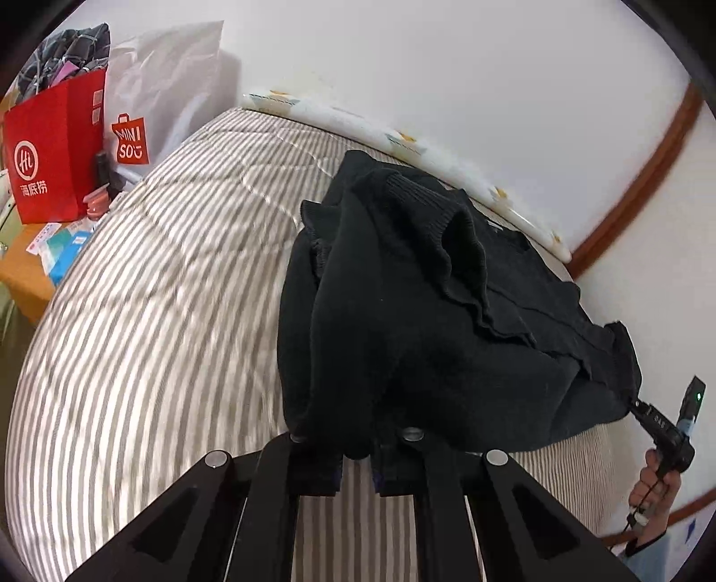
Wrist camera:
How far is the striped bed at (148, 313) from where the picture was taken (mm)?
Approx. 128 mm.
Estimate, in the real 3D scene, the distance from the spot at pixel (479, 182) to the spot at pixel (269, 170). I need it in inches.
Approx. 16.5 in.
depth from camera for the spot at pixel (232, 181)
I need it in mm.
Approx. 225 mm.
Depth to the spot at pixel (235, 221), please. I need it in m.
Approx. 0.196 m.
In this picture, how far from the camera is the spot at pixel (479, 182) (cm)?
Approx. 47.3 cm.
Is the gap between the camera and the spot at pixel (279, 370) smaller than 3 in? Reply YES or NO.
NO.
